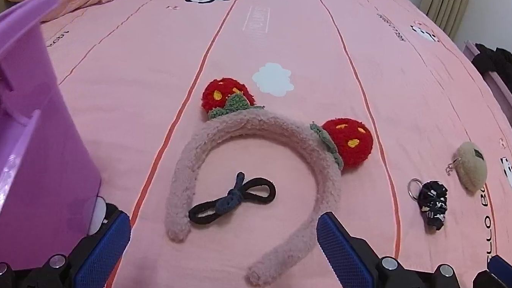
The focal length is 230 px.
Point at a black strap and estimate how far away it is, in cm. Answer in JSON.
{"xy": [238, 194], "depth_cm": 19.3}
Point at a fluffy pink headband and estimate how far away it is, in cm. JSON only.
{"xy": [240, 118], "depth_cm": 22.9}
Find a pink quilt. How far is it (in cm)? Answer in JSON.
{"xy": [320, 46], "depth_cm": 38.4}
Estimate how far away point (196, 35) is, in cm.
40.1
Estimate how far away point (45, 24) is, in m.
0.584
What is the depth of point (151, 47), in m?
0.379
